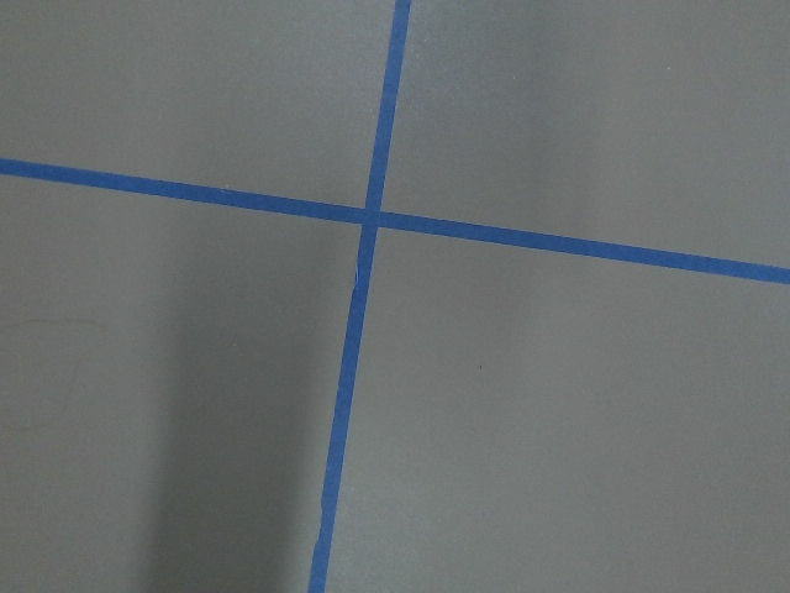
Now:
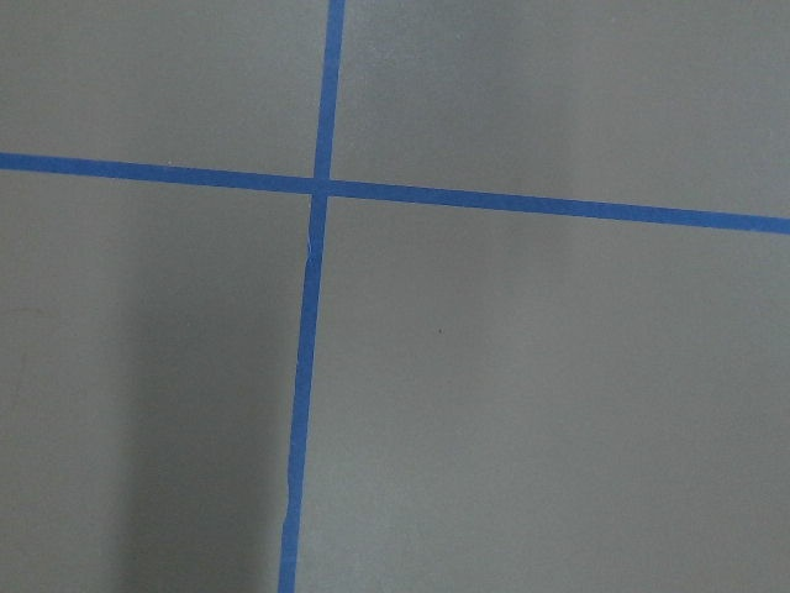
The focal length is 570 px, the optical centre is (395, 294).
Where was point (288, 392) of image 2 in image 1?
[327, 416]
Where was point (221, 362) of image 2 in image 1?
[264, 383]
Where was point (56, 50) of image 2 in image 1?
[125, 71]
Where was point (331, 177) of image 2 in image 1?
[382, 208]
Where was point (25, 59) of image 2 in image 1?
[95, 79]
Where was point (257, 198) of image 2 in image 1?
[309, 225]
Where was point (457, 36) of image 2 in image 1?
[513, 77]
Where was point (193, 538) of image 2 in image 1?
[225, 553]
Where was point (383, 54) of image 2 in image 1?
[439, 91]
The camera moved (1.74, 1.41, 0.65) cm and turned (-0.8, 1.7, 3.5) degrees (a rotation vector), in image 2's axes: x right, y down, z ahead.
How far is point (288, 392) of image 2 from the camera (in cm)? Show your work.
In image 1: (327, 416)
Lens distortion: small
With the camera's turn undone = (327, 416) rotated by (0.8, -1.7, -3.5) degrees = (317, 413)
Parallax in x = 317 - 288 = 29 px
Pixels from centre = 317 - 395 = -78 px
Depth = (focal length * move right - pixels from centre * move ahead) / parallax = (570 * 1.74 - (-78) * 0.65) / 29 = (991.8 - (-50.7)) / 29 = 1042.5 / 29 = 35.9 cm
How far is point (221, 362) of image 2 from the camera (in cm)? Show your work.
In image 1: (264, 383)
Lens distortion: small
With the camera's turn undone = (264, 383) rotated by (0.8, -1.7, -3.5) degrees = (252, 384)
Parallax in x = 252 - 221 = 31 px
Pixels from centre = 252 - 395 = -143 px
Depth = (focal length * move right - pixels from centre * move ahead) / parallax = (570 * 1.74 - (-143) * 0.65) / 31 = (991.8 - (-92.95)) / 31 = 1084.75 / 31 = 35.0 cm
